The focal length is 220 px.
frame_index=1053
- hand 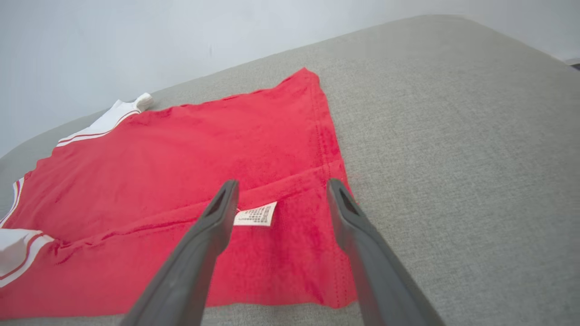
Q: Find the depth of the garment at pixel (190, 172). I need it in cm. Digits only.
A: 22.1
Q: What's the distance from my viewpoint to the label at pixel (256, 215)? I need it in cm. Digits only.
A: 14.9
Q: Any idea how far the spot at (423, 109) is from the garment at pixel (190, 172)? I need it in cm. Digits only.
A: 23.4
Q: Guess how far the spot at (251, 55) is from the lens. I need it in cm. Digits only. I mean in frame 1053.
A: 54.6
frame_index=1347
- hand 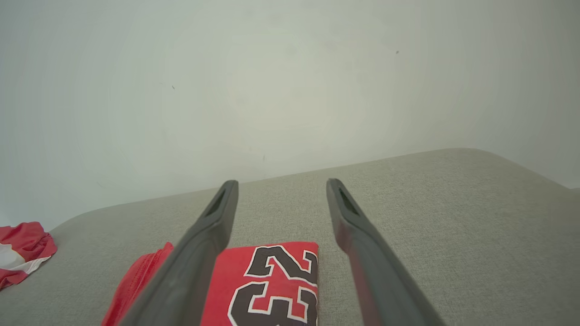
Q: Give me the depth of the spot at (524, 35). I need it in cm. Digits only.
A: 47.0
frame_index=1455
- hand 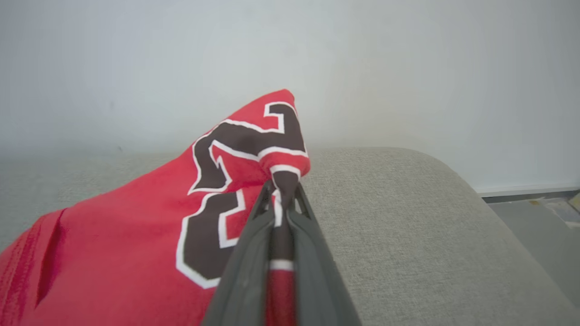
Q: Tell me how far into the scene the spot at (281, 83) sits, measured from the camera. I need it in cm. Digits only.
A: 34.4
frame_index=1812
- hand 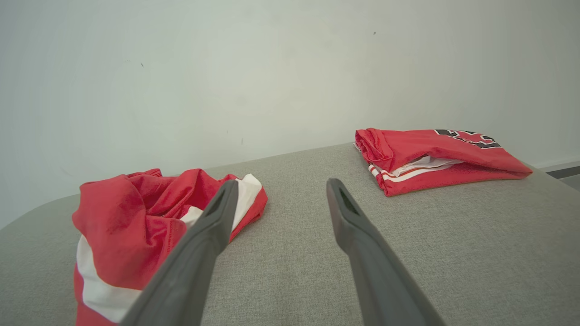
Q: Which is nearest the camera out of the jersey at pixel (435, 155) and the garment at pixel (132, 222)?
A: garment
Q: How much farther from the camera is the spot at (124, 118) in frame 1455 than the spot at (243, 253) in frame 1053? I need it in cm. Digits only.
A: 19.7
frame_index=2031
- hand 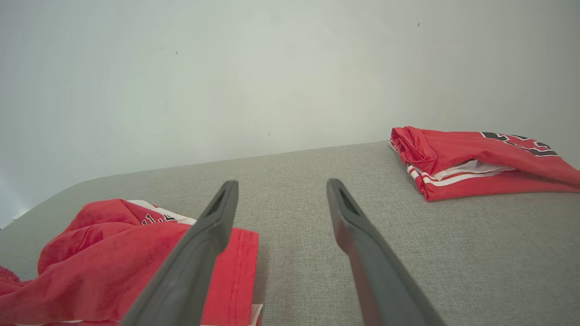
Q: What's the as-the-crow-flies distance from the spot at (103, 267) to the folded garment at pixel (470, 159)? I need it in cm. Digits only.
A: 40.9
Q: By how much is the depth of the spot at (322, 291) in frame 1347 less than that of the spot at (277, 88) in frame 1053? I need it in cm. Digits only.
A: 5.3
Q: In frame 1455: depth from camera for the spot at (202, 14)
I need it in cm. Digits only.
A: 27.8
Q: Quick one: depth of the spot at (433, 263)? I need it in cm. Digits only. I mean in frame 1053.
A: 13.2
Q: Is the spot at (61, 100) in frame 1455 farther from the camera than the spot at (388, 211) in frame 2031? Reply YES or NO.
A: YES.
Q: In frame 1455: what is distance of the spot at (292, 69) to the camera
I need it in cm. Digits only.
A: 33.2
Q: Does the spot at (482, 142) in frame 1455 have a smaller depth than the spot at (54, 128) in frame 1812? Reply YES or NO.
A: YES.
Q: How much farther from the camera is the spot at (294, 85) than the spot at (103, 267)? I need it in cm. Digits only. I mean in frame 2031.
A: 37.6
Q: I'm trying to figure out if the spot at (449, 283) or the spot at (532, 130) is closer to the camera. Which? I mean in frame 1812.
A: spot at (449, 283)
